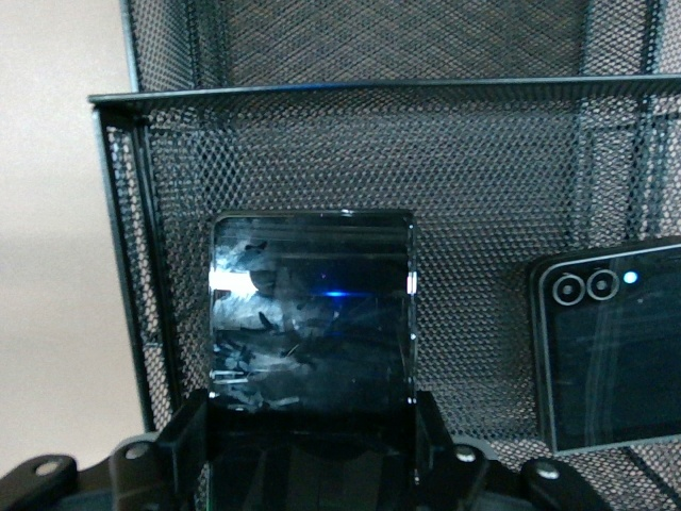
Query: I'm checking: the black flip phone near (616, 344) further than 30cm from the camera?
A: Yes
B: No
Result: B
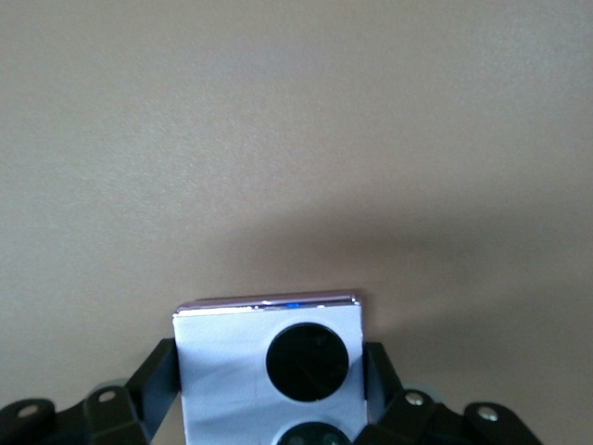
Query: I'm checking: the lavender-white phone near (268, 365) further than 6.1cm from the camera?
A: Yes
B: No
Result: A
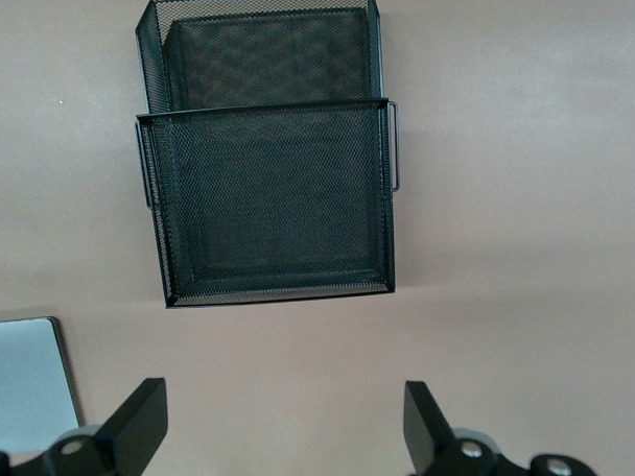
Query: I'm checking: the table near (521, 253) further than 90cm from the camera?
A: Yes
B: No
Result: B
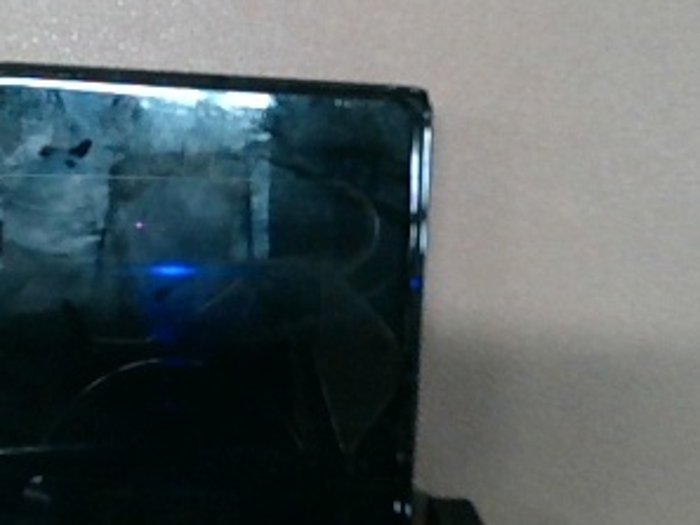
Query: I'm checking: the slim black phone near (180, 406) further than 30cm from the camera?
A: Yes
B: No
Result: B
